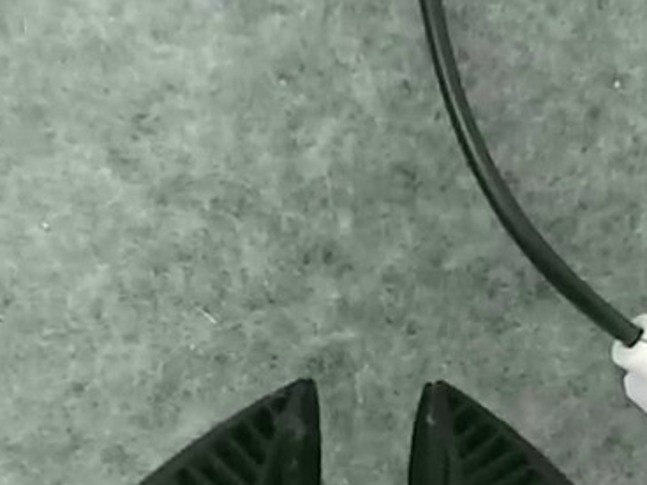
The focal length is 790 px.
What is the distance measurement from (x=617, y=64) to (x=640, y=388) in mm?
58

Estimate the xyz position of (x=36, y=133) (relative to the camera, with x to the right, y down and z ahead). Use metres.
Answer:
(-0.048, -0.018, 0.140)

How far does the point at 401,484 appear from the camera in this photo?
0.140 metres

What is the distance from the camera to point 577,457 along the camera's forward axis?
140mm

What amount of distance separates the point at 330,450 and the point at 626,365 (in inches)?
2.09

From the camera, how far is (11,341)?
14.0cm

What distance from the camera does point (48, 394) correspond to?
14.0cm

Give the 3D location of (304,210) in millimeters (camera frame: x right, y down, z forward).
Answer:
(-3, -6, 140)

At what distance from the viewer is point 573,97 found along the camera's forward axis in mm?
141

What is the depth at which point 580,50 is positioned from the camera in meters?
0.141

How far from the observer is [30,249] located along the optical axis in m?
0.140

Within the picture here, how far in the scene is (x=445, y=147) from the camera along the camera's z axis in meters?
0.140

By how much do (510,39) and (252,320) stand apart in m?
0.067

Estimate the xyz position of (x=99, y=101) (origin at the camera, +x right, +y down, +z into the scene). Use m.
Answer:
(-0.038, -0.024, 0.140)

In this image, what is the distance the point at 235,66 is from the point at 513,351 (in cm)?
7.0

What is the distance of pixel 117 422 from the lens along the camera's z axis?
140mm

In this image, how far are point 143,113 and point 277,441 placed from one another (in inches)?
2.48

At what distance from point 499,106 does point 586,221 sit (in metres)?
0.026
